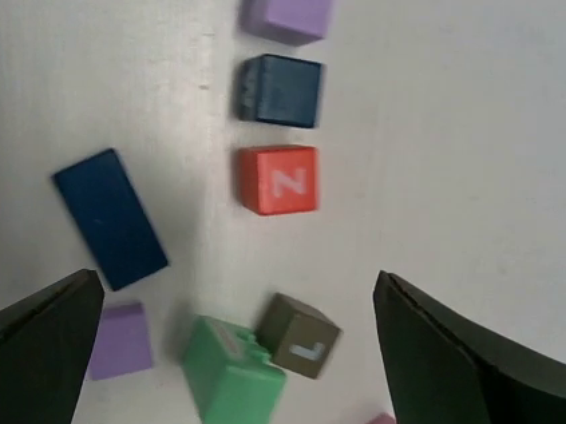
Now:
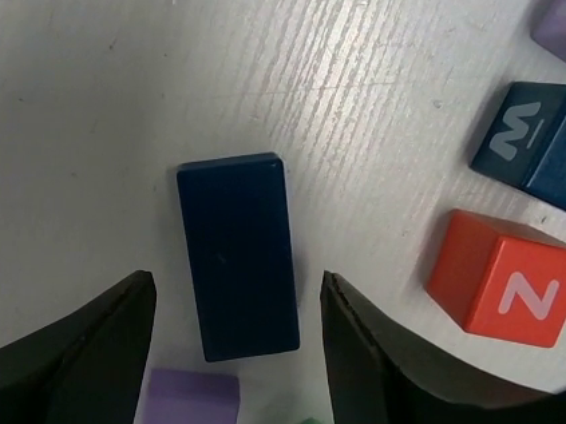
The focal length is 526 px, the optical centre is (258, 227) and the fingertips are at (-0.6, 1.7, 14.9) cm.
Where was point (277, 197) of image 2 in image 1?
[119, 172]
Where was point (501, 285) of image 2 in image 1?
[269, 181]
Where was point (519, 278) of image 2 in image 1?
[278, 173]
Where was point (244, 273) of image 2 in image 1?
[116, 225]
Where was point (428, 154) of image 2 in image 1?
[209, 118]
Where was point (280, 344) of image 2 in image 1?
[155, 264]
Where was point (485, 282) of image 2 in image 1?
[260, 183]
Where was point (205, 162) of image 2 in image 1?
[69, 164]
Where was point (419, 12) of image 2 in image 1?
[171, 36]
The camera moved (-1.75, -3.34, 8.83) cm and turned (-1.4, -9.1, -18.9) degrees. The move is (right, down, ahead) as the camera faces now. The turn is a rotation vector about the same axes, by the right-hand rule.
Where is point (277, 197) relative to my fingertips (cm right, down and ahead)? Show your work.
In image 1: (119, 172)
Lens distortion: small
With the camera's turn undone = (119, 172) rotated by (1.4, 9.1, 18.9) degrees = (230, 133)
Disparity in y = 133 − 197 = -64 px
Pixels from centre = 133 − 227 = -94 px
Depth = (focal length × move down − pixels from centre × move ahead) / disparity = (526 × (-3.34) − (-94) × 8.83) / (-64) = (-1756.84 − (-830.02)) / (-64) = -926.82 / (-64) = 14.5 cm
Right of the camera = (x − centre x) × depth / focal length = (277 − 258) × 14.5 / 526 = 0.5 cm
Down from the camera = (y − centre y) × depth / focal length = (197 − 227) × 14.5 / 526 = -0.8 cm
From the fingertips = (right, down, depth) − fingertips = (0.5, -0.8, 14.5) − (-0.6, 1.7, 14.9) = (1.1, -2.5, -0.4) cm
Between the fingers? no
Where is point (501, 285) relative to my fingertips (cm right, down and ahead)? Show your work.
In image 1: (269, 181)
Lens distortion: small
With the camera's turn undone = (269, 181) rotated by (1.4, 9.1, 18.9) degrees = (369, 187)
Disparity in x = 369 − 501 = -132 px
Pixels from centre = 369 − 258 = 111 px
Depth = (focal length × move right − pixels from centre × move ahead) / disparity = (526 × (-1.75) − 111 × 8.83) / (-132) = (-920.5 − 980.13) / (-132) = -1900.63 / (-132) = 14.4 cm
Right of the camera = (x − centre x) × depth / focal length = (501 − 258) × 14.4 / 526 = 6.7 cm
Down from the camera = (y − centre y) × depth / focal length = (285 − 227) × 14.4 / 526 = 1.6 cm
From the fingertips = (right, down, depth) − fingertips = (6.7, 1.6, 14.4) − (-0.6, 1.7, 14.9) = (7.3, -0.1, -0.5) cm
Between the fingers? no
